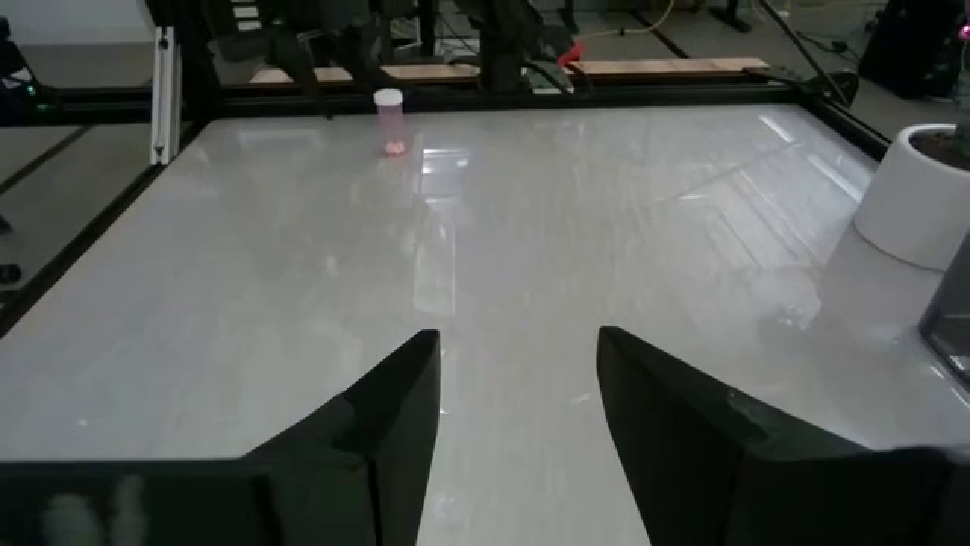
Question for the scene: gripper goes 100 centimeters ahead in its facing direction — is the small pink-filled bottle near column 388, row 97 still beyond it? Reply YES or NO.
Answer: NO
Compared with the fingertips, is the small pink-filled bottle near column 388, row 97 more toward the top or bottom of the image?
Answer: top
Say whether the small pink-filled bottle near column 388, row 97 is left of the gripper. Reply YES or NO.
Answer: YES
